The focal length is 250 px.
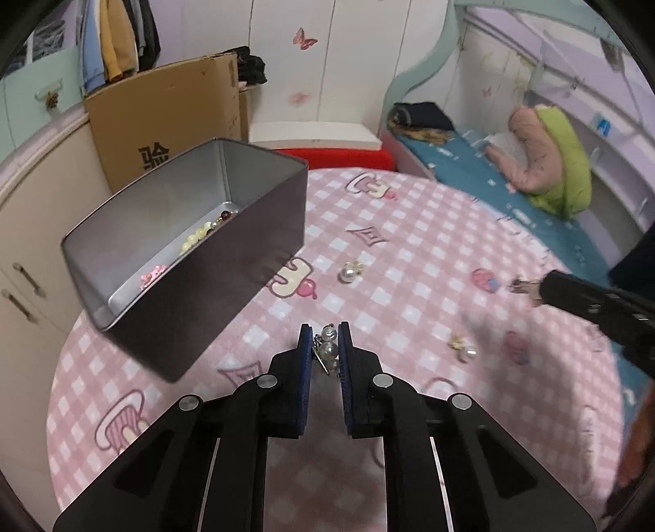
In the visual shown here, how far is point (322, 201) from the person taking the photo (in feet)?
0.758

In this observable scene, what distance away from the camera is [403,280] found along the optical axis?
0.181m

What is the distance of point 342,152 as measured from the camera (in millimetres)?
1086

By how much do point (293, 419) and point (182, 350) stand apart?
0.262 ft

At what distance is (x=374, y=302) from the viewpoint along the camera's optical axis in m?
0.167

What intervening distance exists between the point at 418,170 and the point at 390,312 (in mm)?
1074

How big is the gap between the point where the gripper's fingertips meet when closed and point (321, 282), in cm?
5.1

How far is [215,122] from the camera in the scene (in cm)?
55.9

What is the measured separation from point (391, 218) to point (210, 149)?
0.555ft

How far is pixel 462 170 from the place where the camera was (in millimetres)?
995

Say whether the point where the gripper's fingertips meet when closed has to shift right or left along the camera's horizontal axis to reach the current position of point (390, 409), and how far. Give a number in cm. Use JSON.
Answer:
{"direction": "right", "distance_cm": 2.0}

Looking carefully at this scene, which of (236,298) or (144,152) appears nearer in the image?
(236,298)

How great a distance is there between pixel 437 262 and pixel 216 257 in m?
0.169

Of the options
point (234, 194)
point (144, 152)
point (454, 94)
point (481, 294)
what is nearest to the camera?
point (481, 294)

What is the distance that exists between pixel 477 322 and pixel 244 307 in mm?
168

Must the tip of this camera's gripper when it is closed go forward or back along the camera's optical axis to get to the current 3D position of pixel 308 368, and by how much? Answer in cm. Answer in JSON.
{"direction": "back", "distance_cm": 3.8}

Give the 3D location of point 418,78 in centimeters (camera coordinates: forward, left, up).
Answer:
(105.9, -55.0, 111.3)

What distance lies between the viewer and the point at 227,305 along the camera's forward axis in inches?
5.40

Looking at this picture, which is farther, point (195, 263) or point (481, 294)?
point (481, 294)

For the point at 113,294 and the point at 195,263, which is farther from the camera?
the point at 113,294

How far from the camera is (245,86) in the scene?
0.848 m

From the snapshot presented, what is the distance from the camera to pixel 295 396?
76 mm

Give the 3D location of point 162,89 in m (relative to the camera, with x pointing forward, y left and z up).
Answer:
(0.420, 0.413, 0.472)

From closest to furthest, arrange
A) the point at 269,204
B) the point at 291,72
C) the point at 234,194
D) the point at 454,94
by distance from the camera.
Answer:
the point at 269,204 → the point at 234,194 → the point at 291,72 → the point at 454,94

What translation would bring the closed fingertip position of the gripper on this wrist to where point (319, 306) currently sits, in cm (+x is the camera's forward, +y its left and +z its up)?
(3.1, 0.2, 1.3)

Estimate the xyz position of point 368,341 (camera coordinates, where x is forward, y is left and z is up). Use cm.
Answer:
(14.9, -2.7, -4.2)

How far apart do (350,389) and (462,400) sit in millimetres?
37
